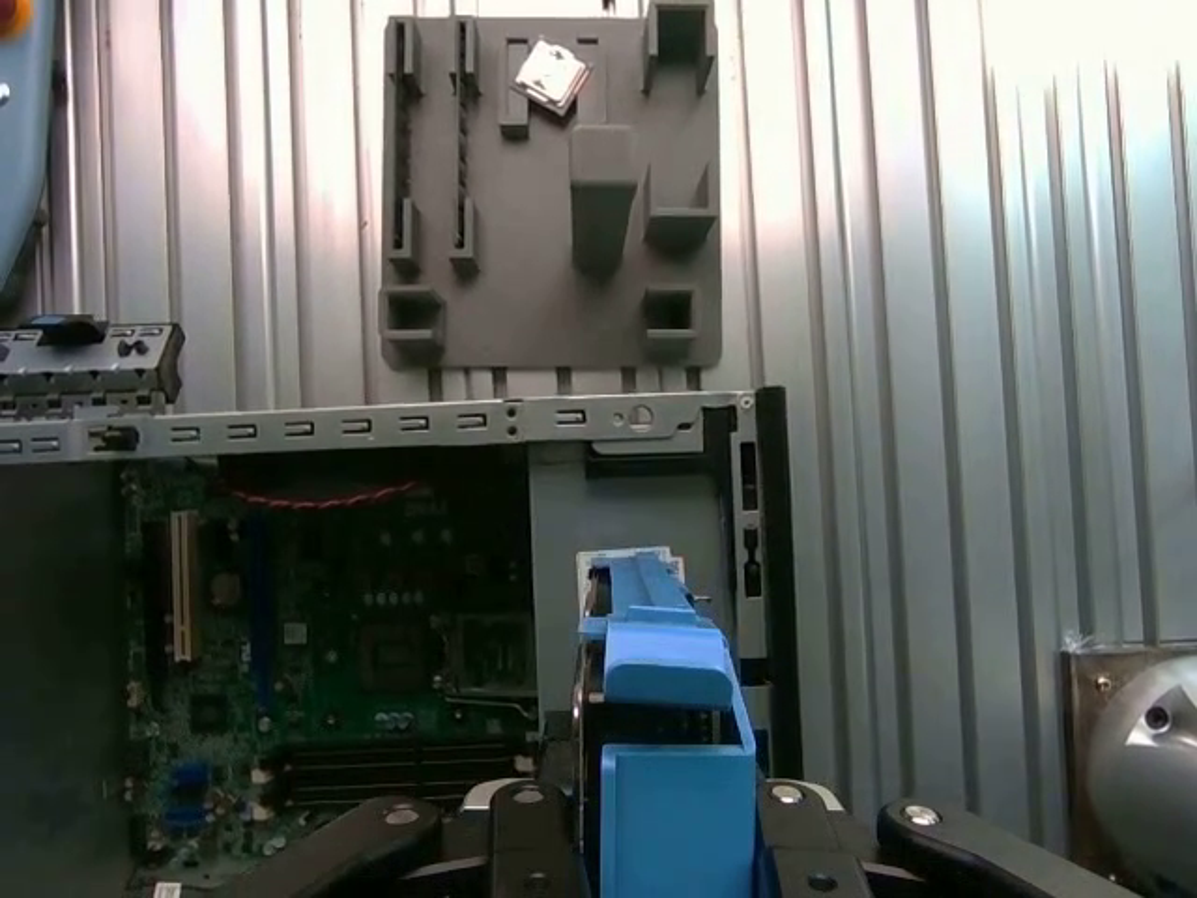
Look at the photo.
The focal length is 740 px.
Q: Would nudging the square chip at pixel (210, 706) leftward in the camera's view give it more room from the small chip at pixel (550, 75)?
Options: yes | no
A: yes
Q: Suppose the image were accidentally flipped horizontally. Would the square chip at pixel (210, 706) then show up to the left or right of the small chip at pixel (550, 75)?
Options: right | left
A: right
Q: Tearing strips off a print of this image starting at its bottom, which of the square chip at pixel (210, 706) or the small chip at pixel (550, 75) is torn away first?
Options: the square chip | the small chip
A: the square chip
